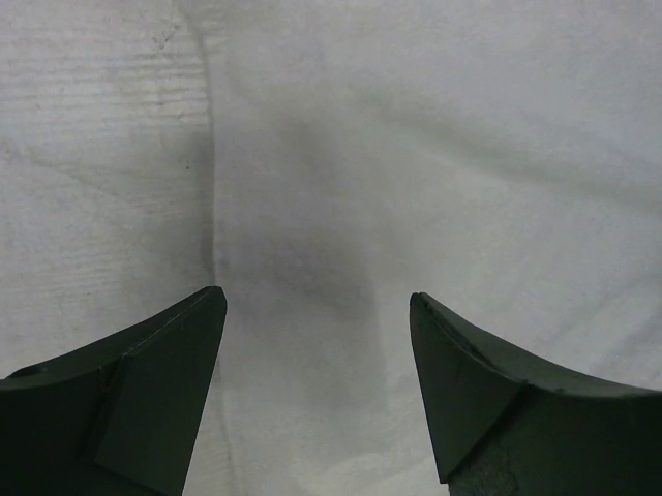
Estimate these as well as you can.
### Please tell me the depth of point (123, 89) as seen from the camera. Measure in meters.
0.158 m

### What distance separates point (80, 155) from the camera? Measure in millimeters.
159 mm

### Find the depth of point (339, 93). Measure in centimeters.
18.2 cm

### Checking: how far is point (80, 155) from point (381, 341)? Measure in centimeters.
16.8 cm

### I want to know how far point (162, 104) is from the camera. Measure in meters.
0.163 m

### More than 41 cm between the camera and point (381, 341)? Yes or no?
no

